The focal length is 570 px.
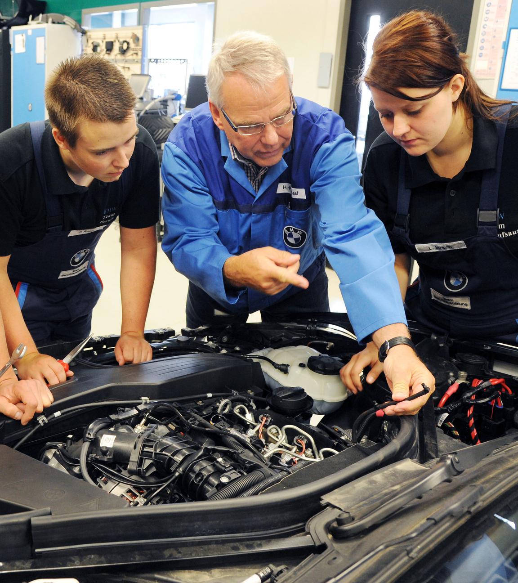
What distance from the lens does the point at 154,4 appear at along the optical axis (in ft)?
22.6

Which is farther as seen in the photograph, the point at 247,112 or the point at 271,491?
the point at 247,112

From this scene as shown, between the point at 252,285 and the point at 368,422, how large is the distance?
46 cm

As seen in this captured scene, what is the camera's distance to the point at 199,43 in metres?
6.92

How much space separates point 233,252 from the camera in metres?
1.72

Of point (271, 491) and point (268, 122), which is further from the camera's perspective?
point (268, 122)

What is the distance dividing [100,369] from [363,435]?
0.62 metres

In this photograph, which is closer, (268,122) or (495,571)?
(495,571)

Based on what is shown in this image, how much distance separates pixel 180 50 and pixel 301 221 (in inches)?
247

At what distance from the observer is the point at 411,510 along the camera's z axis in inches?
32.0

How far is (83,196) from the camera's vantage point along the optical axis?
5.16 ft

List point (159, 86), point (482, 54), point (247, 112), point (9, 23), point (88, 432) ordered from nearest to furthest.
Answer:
point (88, 432) < point (247, 112) < point (482, 54) < point (159, 86) < point (9, 23)

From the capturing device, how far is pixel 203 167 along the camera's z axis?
1636 mm

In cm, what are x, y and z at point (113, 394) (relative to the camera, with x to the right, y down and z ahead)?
(-31, 22, 122)

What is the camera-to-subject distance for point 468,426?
134 centimetres

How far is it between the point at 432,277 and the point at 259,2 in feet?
15.0

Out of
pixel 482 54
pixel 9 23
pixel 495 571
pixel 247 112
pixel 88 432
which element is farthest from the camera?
pixel 9 23

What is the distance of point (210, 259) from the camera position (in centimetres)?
152

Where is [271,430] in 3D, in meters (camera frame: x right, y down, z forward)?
(0.03, 0.30, 1.21)

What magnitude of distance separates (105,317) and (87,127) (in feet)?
8.47

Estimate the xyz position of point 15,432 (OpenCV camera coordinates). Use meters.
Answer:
(-0.48, 0.27, 1.11)

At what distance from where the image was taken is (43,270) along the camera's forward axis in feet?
5.50

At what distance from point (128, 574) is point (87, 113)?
3.26ft
